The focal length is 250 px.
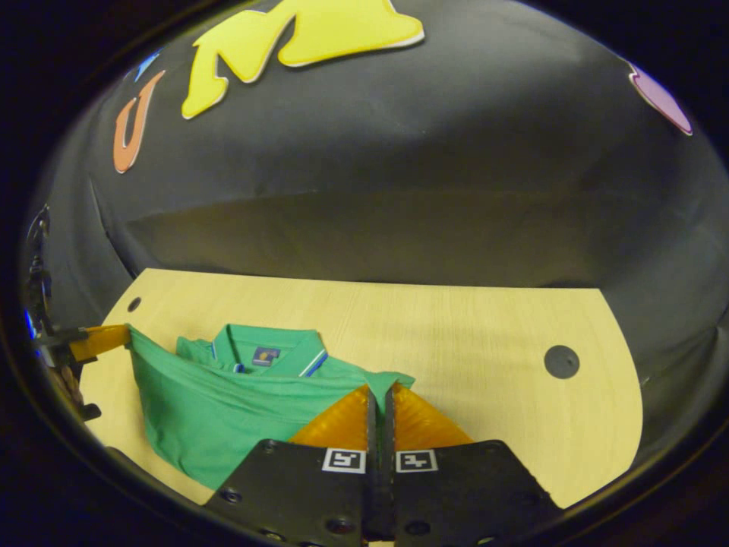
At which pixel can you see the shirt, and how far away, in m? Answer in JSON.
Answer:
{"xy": [215, 414], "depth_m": 0.200}

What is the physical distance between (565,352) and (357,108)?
39.6cm

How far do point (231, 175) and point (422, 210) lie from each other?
25.6 cm

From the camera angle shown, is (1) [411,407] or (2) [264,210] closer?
(1) [411,407]

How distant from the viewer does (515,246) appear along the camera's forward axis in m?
0.260

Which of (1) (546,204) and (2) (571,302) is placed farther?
(2) (571,302)

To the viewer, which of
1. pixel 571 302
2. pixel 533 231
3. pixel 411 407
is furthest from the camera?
pixel 571 302

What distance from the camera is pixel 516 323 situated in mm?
268

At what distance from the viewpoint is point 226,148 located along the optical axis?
0.238m

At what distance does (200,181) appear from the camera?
0.283 metres

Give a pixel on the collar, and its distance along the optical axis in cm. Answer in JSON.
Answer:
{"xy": [268, 351], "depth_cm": 28.1}

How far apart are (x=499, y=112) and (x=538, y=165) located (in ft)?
0.240

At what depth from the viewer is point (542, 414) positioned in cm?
16.3

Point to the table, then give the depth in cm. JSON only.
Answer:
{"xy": [473, 342], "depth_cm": 26.0}

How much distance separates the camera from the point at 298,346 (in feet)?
0.916

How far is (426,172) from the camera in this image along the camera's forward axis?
219mm

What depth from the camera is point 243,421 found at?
0.198 metres

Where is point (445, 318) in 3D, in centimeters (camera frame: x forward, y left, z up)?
(29.6, -10.3, -6.6)

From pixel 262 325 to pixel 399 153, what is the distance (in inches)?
11.96

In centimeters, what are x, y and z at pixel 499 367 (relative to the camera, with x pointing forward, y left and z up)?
(22.6, -15.1, -12.1)
